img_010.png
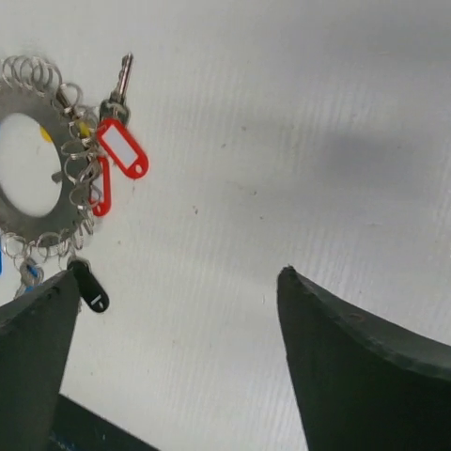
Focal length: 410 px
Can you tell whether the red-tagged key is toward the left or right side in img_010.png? left
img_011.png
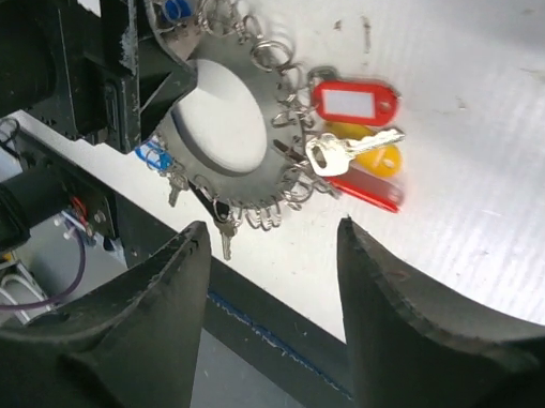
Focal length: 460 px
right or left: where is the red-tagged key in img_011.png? right
